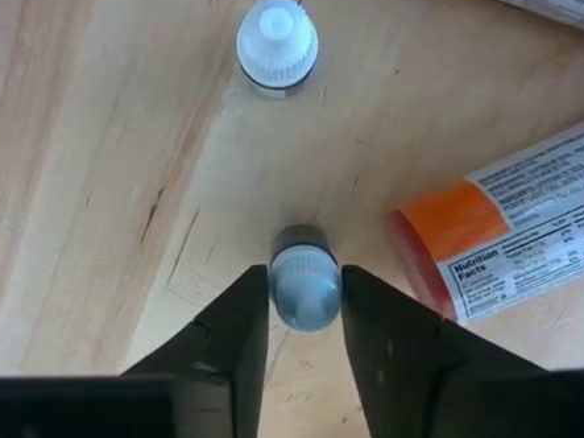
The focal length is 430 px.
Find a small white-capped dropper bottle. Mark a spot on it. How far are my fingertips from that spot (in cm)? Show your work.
Where the fingertips would meet: at (316, 290), depth: about 10.9 cm
Small white-capped dropper bottle: at (276, 34), depth: about 8.3 cm
Forward = object depth - fingertip depth = 8.3 - 10.9 = -2.6 cm
Right of the fingertips: about -1.0 cm
Down from the fingertips: about -5.4 cm
Distance = sqrt(forward^2 + right^2 + down^2) = sqrt((-2.6)^2 + (-1.0)^2 + (-5.4)^2) = 6.1 cm
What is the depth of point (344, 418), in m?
0.14
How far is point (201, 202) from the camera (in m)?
0.13
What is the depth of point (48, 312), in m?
0.14
